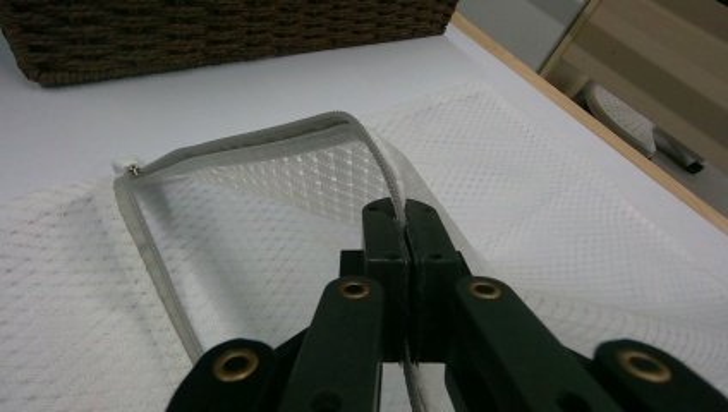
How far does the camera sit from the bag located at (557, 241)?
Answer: 25.4 centimetres
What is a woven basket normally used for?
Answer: Storing or carrying things
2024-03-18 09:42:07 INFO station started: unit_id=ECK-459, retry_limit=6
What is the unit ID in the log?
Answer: The unit ID in the log is ECK-459.
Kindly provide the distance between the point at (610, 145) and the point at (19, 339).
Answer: 47.1 centimetres
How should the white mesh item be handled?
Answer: Grip it gently and avoid pulling hard, so the mesh doesn't snag or tear.
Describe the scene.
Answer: A dark gripper is holding the grey-trimmed edge of a white mesh item with a zipper, which is spread over a white tabletop. A dark brown woven basket sits behind it, and the table has a light wood-coloured edge.
